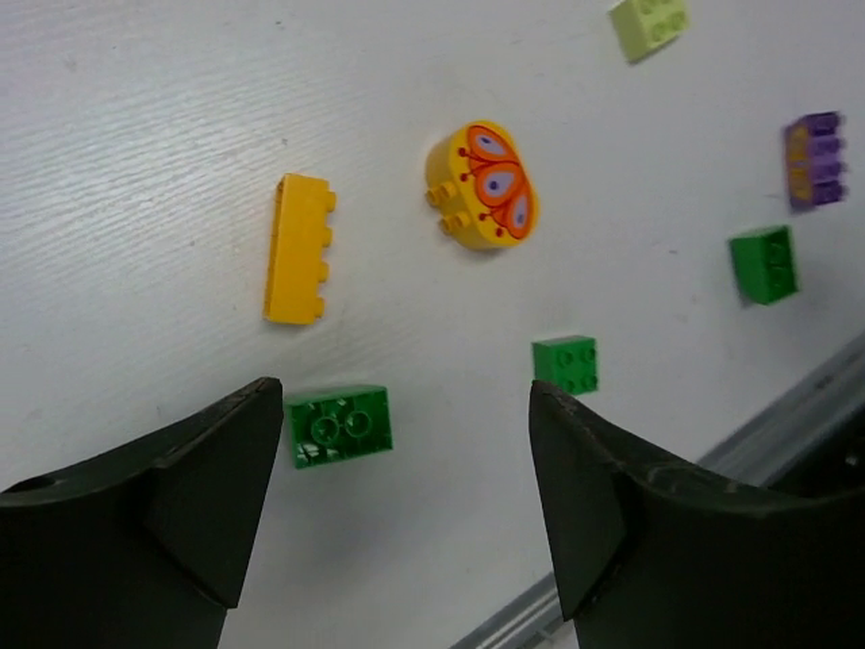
[request] On which side should I place a label so it sits over the purple lego near 812,142, right or left?
[reply] right
[request] Along the image's horizontal, which way should someone push the green brick near 338,425 to move it toward the purple lego near 812,142, right or left?
[reply] right
